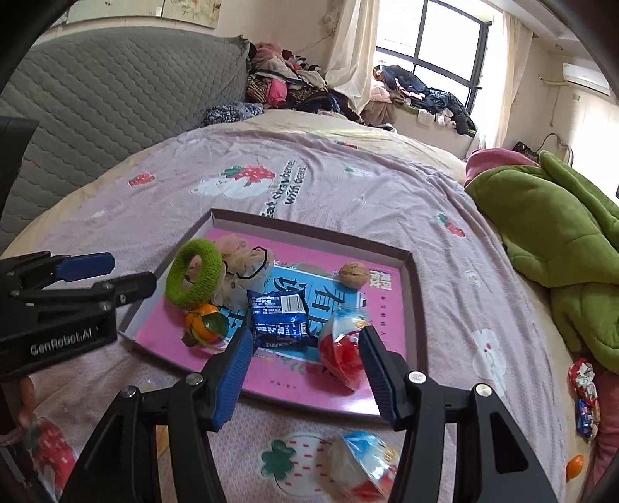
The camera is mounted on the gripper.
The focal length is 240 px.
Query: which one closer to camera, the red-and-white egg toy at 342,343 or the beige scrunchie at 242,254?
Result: the red-and-white egg toy
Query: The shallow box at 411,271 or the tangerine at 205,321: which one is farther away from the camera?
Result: the shallow box
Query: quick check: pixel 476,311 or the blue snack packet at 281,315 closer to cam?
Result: the blue snack packet at 281,315
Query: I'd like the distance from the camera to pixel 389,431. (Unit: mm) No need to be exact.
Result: approximately 171 millimeters
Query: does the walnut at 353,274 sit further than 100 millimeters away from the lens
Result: yes
